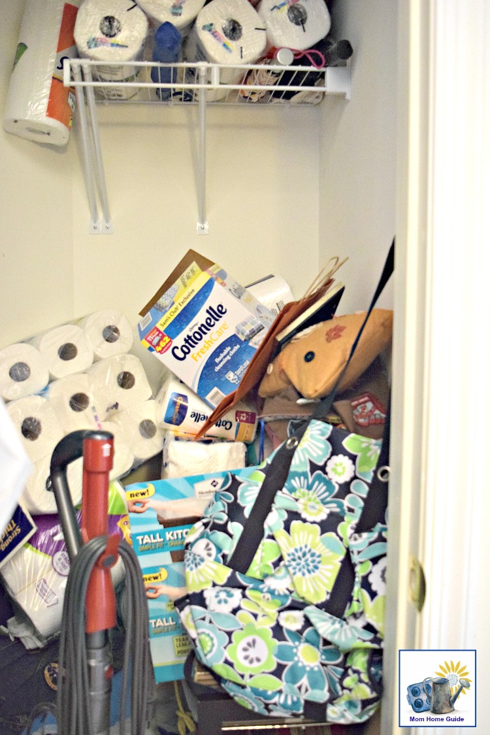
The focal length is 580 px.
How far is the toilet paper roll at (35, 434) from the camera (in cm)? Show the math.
Edges: (19, 399), (48, 462)
Real size ≈ 16.9 cm
Size in pixels = √((48 − 19)² + (462 − 399)²) = 69 px
Distance from the camera = focal length × real size / size in pixels = 580 × 16.9 / 69 = 142.1 cm
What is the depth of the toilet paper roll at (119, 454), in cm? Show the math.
Edges: (109, 421), (119, 479)
Real size ≈ 15.5 cm
Size in pixels = √((119 − 109)² + (479 − 421)²) = 59 px
Distance from the camera = focal length × real size / size in pixels = 580 × 15.5 / 59 = 152.4 cm
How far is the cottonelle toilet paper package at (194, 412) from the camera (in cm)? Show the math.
Edges: (156, 398), (255, 435)
Real size ≈ 28.8 cm
Size in pixels = √((255 − 156)² + (435 − 398)²) = 106 px
Distance from the camera = focal length × real size / size in pixels = 580 × 28.8 / 106 = 157.6 cm
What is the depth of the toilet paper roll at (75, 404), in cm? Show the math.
Edges: (64, 377), (77, 430)
Real size ≈ 14.2 cm
Size in pixels = √((77 − 64)² + (430 − 377)²) = 55 px
Distance from the camera = focal length × real size / size in pixels = 580 × 14.2 / 55 = 149.7 cm
